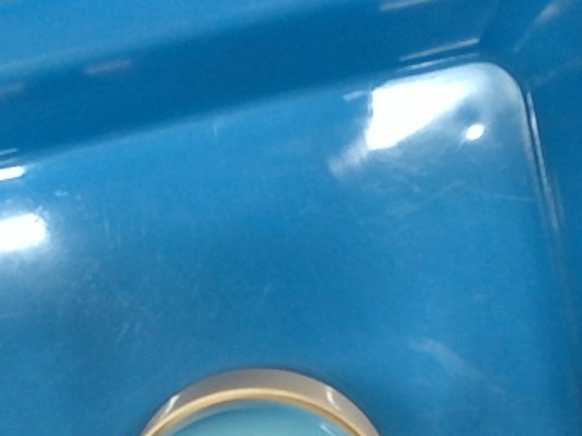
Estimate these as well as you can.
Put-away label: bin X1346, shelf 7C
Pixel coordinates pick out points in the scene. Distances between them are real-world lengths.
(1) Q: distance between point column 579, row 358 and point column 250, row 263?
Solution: Approximately 3.1in.
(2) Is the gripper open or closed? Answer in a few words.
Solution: Can't tell from this photo
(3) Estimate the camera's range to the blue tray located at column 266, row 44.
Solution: It's about 4.9in away.
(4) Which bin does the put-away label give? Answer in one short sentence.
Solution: The label gives bin X1346.
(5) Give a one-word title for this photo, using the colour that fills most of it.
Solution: Blue
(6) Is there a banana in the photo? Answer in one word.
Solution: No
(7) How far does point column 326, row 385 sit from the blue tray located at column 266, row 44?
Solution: Looks like 3.0in.
